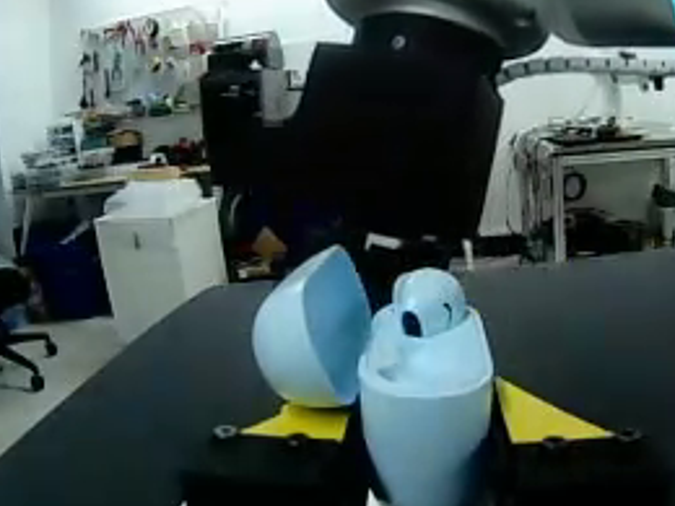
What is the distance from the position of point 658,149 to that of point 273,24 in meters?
2.25

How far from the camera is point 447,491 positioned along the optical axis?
0.330 ft

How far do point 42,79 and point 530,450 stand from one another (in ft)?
13.65

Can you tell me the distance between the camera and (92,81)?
11.293 ft

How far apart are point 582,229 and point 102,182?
2.59 m

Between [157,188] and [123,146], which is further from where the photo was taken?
[123,146]

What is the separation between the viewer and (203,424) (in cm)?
40.6

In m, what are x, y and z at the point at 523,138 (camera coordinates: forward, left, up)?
(2.553, -0.912, 0.559)

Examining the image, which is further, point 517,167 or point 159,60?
point 159,60

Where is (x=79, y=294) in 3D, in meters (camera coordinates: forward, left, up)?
(2.874, 1.475, -0.271)

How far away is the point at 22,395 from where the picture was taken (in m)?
2.04

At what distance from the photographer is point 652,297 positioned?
503mm

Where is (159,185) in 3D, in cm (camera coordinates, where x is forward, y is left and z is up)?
(227.5, 77.5, 27.0)

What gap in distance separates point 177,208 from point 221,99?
2.544ft

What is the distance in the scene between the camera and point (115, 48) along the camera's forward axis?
131.21 inches

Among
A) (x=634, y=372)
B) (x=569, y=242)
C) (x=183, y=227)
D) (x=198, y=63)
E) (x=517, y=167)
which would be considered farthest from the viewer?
(x=198, y=63)

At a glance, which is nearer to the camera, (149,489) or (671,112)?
(149,489)

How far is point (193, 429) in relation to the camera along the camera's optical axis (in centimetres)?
39.9

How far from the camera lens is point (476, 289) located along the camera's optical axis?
612 mm

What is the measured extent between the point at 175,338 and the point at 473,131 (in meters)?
0.47

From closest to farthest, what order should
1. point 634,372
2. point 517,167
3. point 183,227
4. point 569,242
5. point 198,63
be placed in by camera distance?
point 634,372, point 183,227, point 569,242, point 517,167, point 198,63

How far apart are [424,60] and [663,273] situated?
20.51 inches

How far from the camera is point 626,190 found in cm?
277.8
